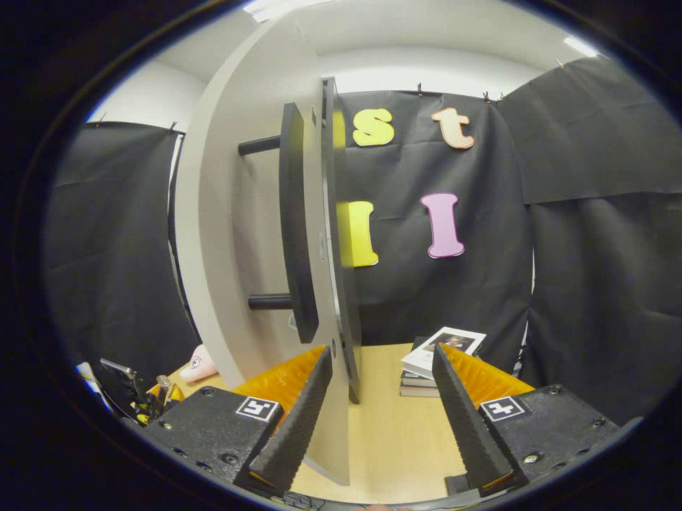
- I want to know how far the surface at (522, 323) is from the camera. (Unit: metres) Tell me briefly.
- From the lens, the surface at (522, 323) is about 0.793m away.
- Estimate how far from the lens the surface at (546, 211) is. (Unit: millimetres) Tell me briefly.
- The surface at (546, 211) is at a depth of 637mm.
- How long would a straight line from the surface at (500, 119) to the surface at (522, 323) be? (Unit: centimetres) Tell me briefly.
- Going straight from the surface at (500, 119) to the surface at (522, 323) covers 119.0cm.
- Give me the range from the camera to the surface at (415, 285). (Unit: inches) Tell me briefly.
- The surface at (415, 285) is at a depth of 35.7in.
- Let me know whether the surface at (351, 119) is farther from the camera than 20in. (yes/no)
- yes
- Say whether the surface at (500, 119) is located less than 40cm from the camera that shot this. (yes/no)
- no
